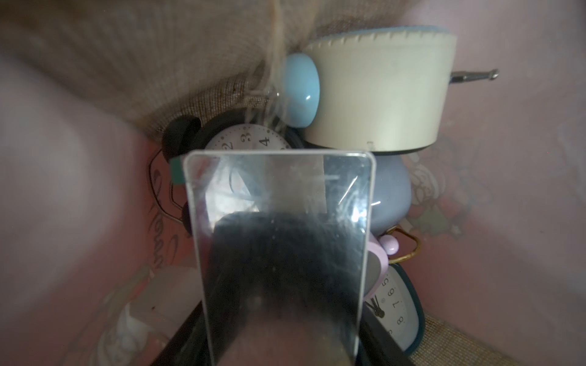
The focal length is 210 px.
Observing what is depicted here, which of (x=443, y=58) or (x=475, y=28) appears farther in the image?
(x=475, y=28)

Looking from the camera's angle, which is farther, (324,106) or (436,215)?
(436,215)

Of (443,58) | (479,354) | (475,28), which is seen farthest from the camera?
(479,354)

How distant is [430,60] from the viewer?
3.70 inches

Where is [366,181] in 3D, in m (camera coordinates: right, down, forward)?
(0.023, 0.000, 0.064)

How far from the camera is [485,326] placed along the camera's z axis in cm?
14.8

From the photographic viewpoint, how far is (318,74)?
103 mm

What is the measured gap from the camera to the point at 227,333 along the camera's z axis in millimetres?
75

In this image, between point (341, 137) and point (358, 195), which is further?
point (341, 137)

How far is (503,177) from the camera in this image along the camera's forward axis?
5.20 inches

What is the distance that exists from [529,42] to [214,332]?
0.643ft

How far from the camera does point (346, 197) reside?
0.213ft

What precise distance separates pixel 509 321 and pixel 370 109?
160 mm

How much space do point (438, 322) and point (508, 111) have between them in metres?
0.161

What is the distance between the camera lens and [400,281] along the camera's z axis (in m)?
0.179

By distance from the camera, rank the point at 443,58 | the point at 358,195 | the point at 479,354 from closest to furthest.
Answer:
1. the point at 358,195
2. the point at 443,58
3. the point at 479,354

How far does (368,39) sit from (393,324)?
20.4 cm

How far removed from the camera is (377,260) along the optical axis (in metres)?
0.118

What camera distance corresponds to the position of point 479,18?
11.7 cm

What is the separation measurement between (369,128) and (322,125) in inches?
0.96

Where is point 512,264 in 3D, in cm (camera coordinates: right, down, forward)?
(13.7, 4.7, 13.0)

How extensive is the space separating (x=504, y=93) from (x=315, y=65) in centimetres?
11.7

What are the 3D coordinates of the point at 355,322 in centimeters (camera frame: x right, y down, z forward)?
(2.2, 4.6, 7.3)
